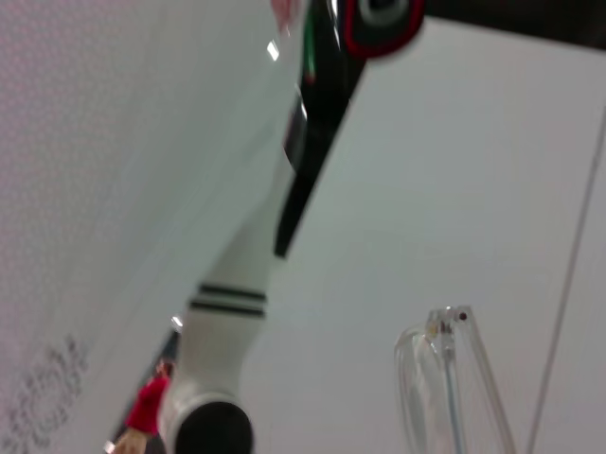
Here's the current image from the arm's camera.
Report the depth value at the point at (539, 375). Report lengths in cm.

Roughly 78.2 cm

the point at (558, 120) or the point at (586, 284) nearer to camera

The point at (586, 284)

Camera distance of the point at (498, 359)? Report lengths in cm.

Roughly 79.6 cm

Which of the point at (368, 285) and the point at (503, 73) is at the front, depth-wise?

The point at (368, 285)

